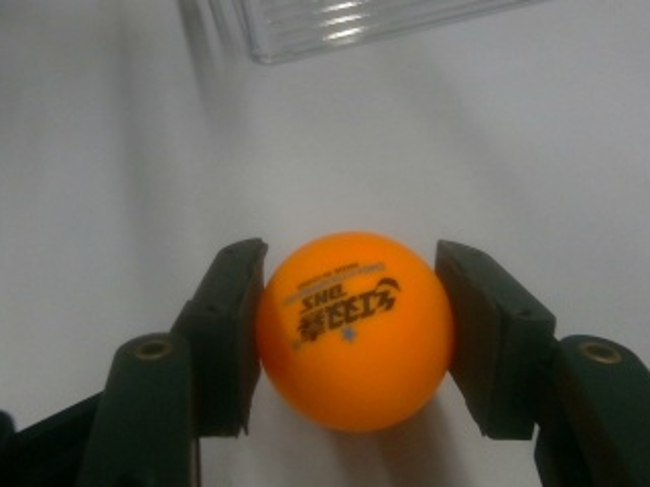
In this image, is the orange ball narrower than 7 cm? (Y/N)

Y.

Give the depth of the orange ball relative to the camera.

6 cm.

